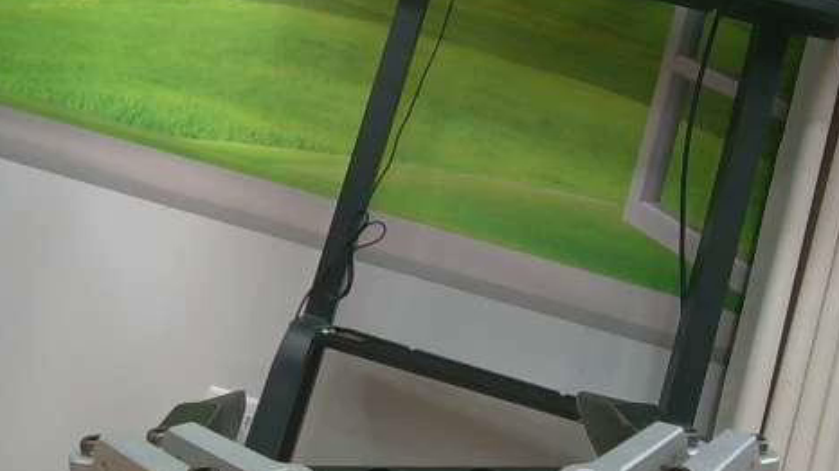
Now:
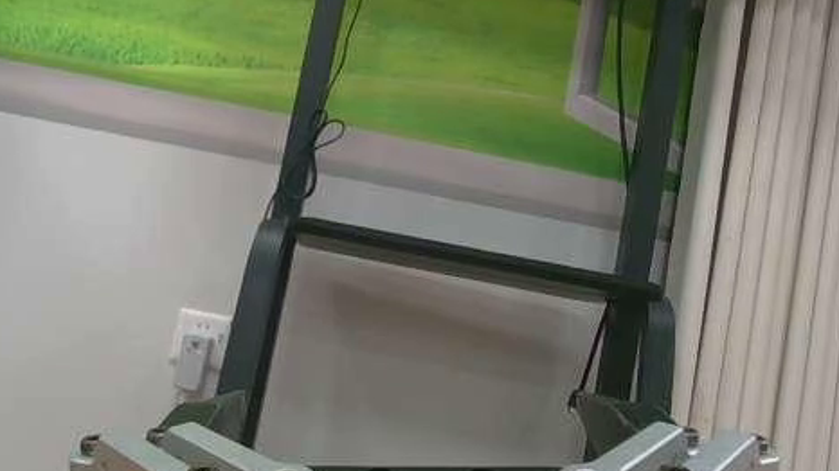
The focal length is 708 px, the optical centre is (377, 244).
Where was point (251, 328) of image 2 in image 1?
[267, 436]
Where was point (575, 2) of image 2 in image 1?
[644, 104]
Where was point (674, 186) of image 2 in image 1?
[735, 306]
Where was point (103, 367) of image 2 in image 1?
[130, 437]
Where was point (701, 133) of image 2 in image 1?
[768, 260]
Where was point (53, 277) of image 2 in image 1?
[91, 342]
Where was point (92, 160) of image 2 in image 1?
[140, 230]
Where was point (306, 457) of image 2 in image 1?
out of view
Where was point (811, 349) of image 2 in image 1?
out of view
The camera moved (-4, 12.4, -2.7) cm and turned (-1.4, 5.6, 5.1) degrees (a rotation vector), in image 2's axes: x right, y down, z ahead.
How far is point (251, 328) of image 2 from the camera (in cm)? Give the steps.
Same point in image 1: (267, 436)
Lens distortion: small
With the camera's turn undone = (267, 436) rotated by (1.4, -5.6, -5.1) degrees = (213, 433)
Disparity in y = 433 − 328 = 105 px
Pixels from centre = 433 − 244 = 189 px
Depth = (focal length × move down − pixels from centre × move ahead) ÷ disparity = (708 × 12.4 − 189 × (-2.7)) ÷ 105 = (8779.2 − (-510.3)) ÷ 105 = 9289.5 ÷ 105 = 88.5 cm
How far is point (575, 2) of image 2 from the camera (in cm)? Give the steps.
Same point in image 1: (644, 104)
Lens distortion: small
With the camera's turn undone = (644, 104) rotated by (1.4, -5.6, -5.1) degrees = (555, 71)
Disparity in y = 71 − 2 = 69 px
Pixels from centre = 71 − 244 = -173 px
Depth = (focal length × move down − pixels from centre × move ahead) ÷ disparity = (708 × 12.4 − (-173) × (-2.7)) ÷ 69 = (8779.2 − 467.1) ÷ 69 = 8312.1 ÷ 69 = 120.5 cm
